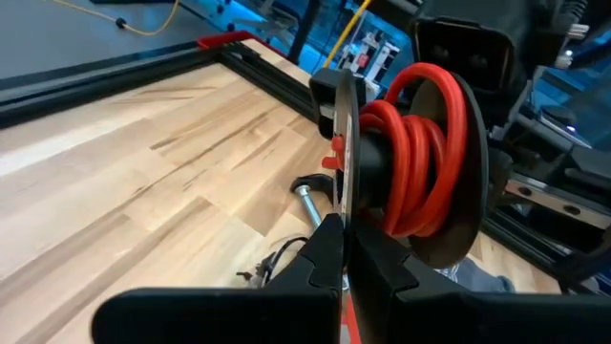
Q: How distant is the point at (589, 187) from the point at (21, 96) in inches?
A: ~18.5 inches
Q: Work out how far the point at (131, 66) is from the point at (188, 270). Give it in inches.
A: ~12.2 inches
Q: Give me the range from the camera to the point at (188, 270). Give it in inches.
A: ~11.1 inches
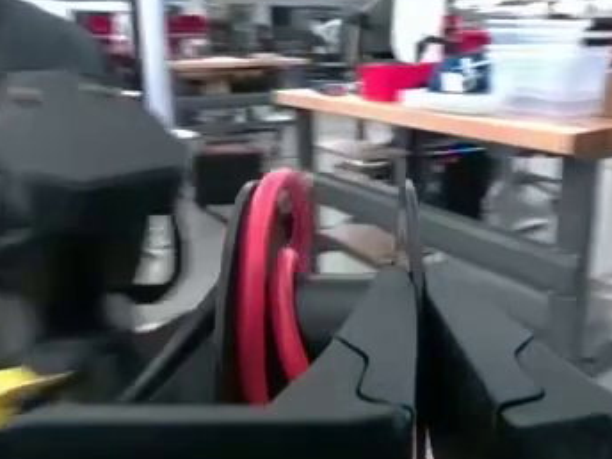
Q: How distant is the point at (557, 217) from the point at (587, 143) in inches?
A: ~7.5 inches
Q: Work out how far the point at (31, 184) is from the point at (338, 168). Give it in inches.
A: ~78.9 inches
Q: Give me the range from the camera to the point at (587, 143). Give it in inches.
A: ~44.4 inches
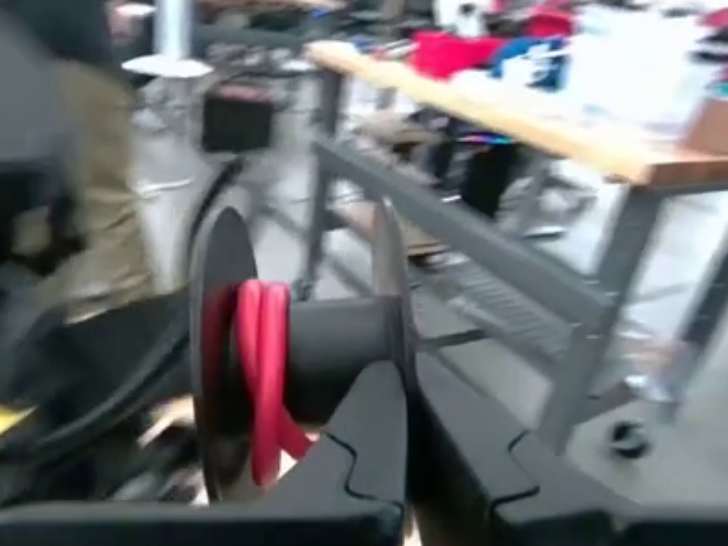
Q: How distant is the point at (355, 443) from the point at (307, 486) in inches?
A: ~0.4 inches
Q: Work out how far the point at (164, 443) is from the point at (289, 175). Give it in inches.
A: ~143.6 inches
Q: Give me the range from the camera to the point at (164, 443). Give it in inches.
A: ~9.6 inches
